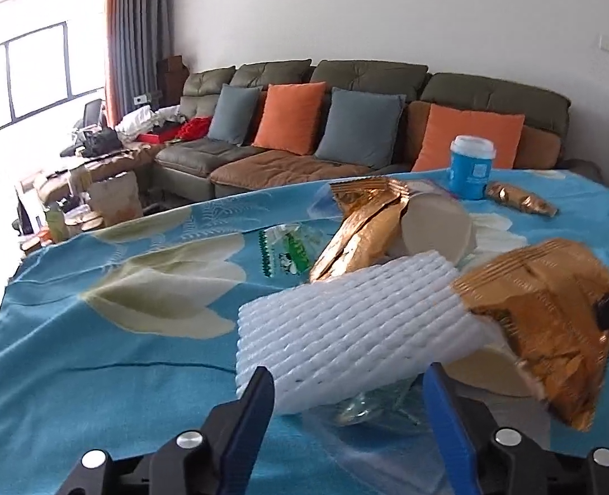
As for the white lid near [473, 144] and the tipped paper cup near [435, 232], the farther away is the white lid.
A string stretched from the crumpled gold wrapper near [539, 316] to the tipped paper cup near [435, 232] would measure 9 centimeters.
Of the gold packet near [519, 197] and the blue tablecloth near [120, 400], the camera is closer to the blue tablecloth.
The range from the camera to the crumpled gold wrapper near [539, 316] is 12 centimeters.
